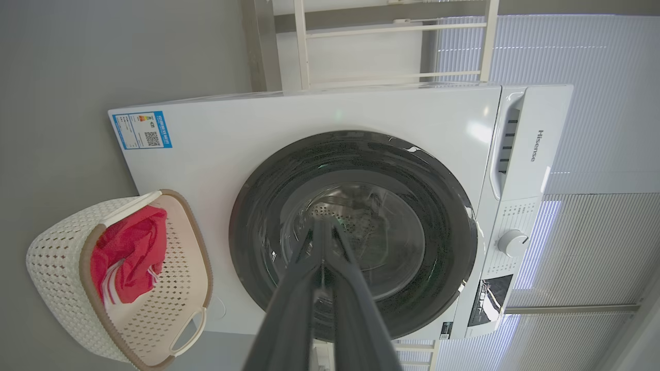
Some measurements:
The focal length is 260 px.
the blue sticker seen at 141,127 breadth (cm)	6.3
